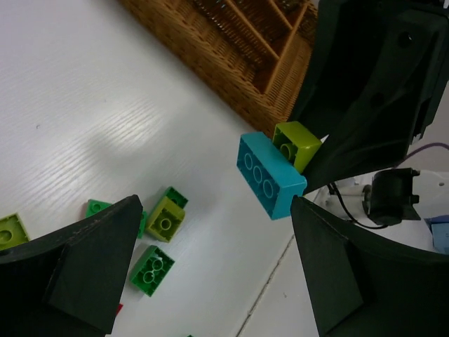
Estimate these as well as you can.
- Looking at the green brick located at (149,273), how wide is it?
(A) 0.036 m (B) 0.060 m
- (A)
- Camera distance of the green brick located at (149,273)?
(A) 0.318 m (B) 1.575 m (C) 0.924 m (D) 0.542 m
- (A)
